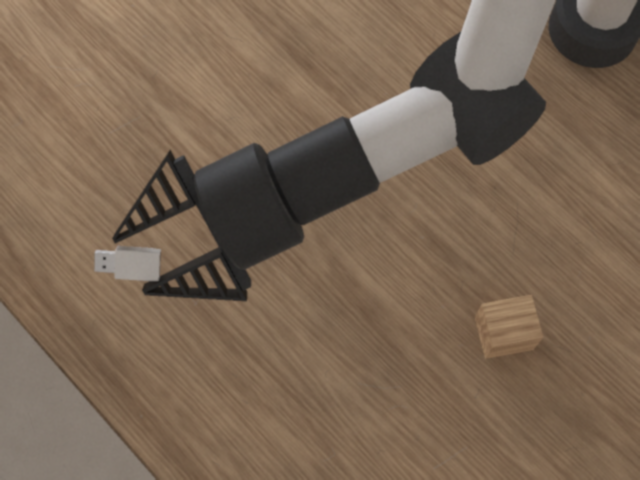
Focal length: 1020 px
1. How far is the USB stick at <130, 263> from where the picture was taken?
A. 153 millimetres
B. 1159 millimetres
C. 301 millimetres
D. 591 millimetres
D. 591 millimetres
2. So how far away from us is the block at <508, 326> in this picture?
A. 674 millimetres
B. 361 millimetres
A. 674 millimetres
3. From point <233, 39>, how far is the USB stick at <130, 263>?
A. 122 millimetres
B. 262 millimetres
B. 262 millimetres
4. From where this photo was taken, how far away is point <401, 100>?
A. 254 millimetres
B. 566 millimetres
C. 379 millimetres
B. 566 millimetres
